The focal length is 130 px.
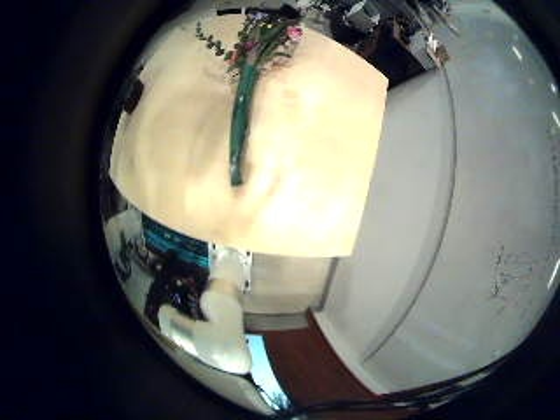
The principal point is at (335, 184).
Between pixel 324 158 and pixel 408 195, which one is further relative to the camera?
pixel 408 195

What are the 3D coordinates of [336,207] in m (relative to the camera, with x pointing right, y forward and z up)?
(0.002, 0.401, -0.069)

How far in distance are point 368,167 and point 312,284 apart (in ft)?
4.34

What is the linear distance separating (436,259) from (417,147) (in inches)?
27.41

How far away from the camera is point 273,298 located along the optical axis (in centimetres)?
95.1

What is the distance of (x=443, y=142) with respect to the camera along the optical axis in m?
0.63

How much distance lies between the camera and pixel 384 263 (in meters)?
0.77

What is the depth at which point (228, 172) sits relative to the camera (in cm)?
25.2

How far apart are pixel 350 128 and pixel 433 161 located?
1.988 feet

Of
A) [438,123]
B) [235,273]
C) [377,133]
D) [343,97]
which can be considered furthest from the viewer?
[438,123]

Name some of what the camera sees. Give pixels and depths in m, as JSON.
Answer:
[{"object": "table", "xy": [307, 167], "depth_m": 0.345}, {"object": "plain wall", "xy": [447, 210], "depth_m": 0.551}, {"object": "bouquet", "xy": [240, 109], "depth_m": 0.211}]

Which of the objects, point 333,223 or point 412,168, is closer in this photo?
point 333,223

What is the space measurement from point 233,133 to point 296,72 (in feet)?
0.84

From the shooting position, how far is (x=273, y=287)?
0.95 meters

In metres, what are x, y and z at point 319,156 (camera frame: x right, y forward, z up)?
(-0.047, 0.359, 0.079)

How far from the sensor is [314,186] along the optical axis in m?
0.36

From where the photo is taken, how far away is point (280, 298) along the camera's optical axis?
98.5 cm

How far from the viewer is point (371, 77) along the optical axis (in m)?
0.43
